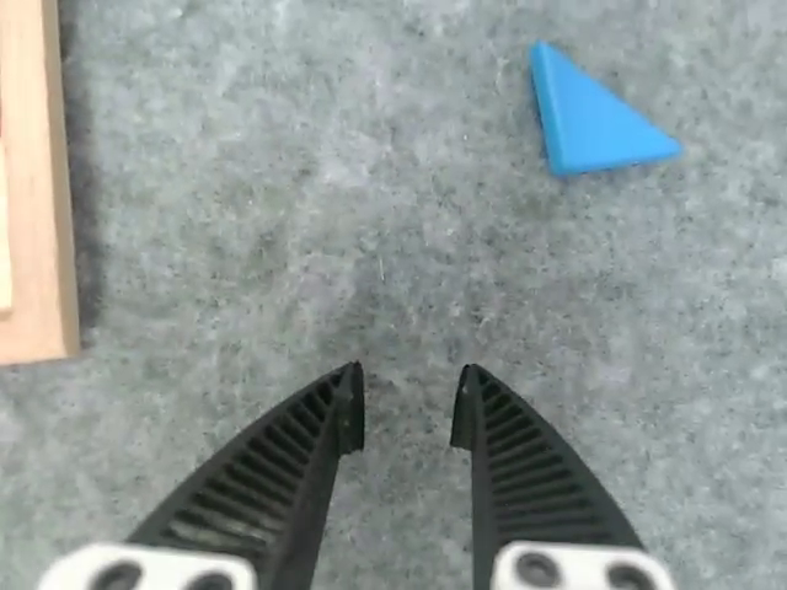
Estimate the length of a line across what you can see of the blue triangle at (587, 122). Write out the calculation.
True size: about 2.5 cm
Edge pixels: (551, 170), (611, 93)
Size in the image = sqrt((611 - 551)^2 + (170 - 93)^2) = 98 px
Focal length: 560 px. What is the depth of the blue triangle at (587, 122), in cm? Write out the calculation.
Distance from the camera = focal length * true size / size in the image = 560 * 2.5 / 98 = 14.3 cm
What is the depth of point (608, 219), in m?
0.152
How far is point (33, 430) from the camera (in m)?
0.131
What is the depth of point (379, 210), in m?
0.144
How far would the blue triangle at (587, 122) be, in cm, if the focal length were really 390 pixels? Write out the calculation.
Distance from the camera = focal length * true size / size in the image = 390 * 2.5 / 98 = 9.9 cm
